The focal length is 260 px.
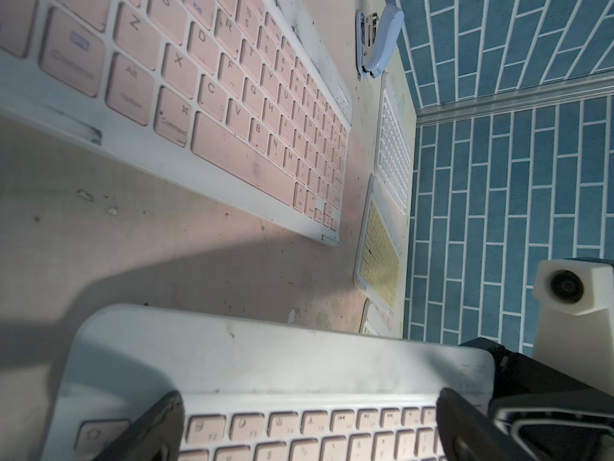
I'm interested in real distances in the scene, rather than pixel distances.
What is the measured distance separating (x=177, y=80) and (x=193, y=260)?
0.073m

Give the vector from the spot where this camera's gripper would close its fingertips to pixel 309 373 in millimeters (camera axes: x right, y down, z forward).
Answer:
(0, 5, 22)

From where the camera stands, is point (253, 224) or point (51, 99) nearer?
point (51, 99)

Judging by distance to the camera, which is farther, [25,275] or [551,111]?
[551,111]

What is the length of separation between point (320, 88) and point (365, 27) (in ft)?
0.441

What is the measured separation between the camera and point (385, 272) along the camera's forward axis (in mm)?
429

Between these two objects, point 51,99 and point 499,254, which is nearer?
point 51,99

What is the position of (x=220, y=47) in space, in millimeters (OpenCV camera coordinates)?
(-42, -83, 132)

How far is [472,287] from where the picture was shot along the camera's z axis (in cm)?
63.8

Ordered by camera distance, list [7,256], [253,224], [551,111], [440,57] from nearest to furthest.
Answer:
[7,256] → [253,224] → [440,57] → [551,111]

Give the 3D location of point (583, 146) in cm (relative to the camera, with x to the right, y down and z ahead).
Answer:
(60.8, -17.2, 56.8)

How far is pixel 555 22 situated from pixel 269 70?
0.575m

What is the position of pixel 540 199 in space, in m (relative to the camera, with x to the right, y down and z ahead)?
(0.543, -0.066, 0.593)

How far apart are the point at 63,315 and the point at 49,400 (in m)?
0.025

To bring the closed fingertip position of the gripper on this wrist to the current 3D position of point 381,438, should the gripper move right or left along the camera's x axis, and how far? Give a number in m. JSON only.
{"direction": "right", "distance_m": 0.039}

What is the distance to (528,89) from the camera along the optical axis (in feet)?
1.992

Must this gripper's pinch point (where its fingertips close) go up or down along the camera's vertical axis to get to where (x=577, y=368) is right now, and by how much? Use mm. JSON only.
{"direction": "down", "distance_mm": 22}

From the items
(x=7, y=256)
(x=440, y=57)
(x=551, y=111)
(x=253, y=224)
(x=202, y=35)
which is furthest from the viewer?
(x=551, y=111)

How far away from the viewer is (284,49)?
17.4 cm

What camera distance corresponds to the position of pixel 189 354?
0.093 m

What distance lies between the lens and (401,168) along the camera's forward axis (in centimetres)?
51.7

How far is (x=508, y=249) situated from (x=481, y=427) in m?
0.696

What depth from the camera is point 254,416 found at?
103 mm

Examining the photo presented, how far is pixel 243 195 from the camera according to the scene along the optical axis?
0.477ft

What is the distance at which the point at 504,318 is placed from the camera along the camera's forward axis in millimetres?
598

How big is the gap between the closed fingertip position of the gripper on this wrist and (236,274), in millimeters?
75

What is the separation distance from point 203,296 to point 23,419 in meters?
0.066
